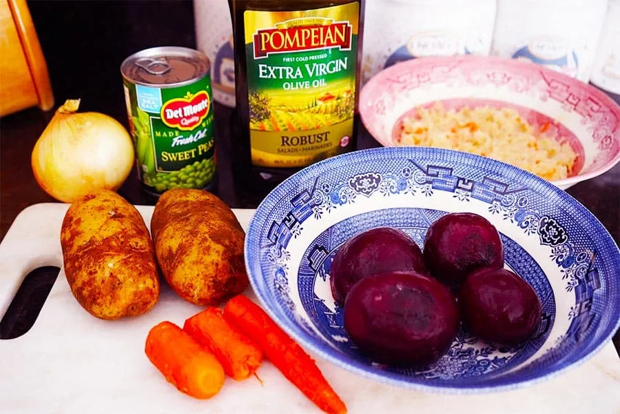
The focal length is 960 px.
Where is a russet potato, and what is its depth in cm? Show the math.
Location: (109, 256)
Edge pixels: (89, 195), (128, 315)
Size in the image = sqrt((128 - 89)**2 + (315 - 195)**2) = 126 px
Physical size ~ 9.1 cm
Depth = focal length * physical size / size in the image = 960 * 9.1 / 126 = 69.3 cm
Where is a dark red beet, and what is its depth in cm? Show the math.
Location: (401, 318)
Edge pixels: (345, 310), (458, 326)
Size in the image = sqrt((458 - 345)**2 + (326 - 310)**2) = 114 px
Physical size ~ 7.3 cm
Depth = focal length * physical size / size in the image = 960 * 7.3 / 114 = 61.5 cm
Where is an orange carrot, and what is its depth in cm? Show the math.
Location: (184, 361)
Edge pixels: (150, 330), (218, 392)
Size in the image = sqrt((218 - 150)**2 + (392 - 330)**2) = 92 px
Physical size ~ 6.2 cm
Depth = focal length * physical size / size in the image = 960 * 6.2 / 92 = 64.7 cm
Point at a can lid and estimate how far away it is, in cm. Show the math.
Location: (165, 66)
Edge pixels: (120, 69), (209, 64)
Size in the image = sqrt((209 - 120)**2 + (69 - 64)**2) = 89 px
Physical size ~ 7.2 cm
Depth = focal length * physical size / size in the image = 960 * 7.2 / 89 = 77.7 cm
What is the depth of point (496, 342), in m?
0.642
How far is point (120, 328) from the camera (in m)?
0.697
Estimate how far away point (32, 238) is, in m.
0.779
